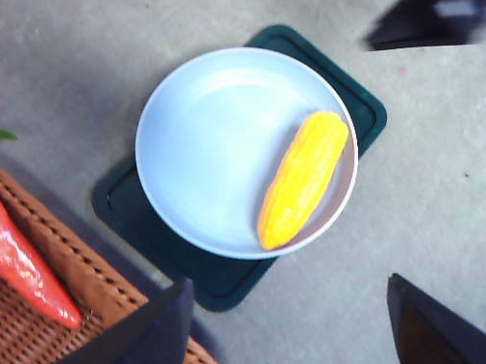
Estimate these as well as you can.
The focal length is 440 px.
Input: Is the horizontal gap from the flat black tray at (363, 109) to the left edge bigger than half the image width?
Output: Yes
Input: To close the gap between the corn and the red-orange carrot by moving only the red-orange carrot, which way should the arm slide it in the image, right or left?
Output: Right
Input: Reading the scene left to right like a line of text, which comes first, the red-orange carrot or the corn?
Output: The red-orange carrot
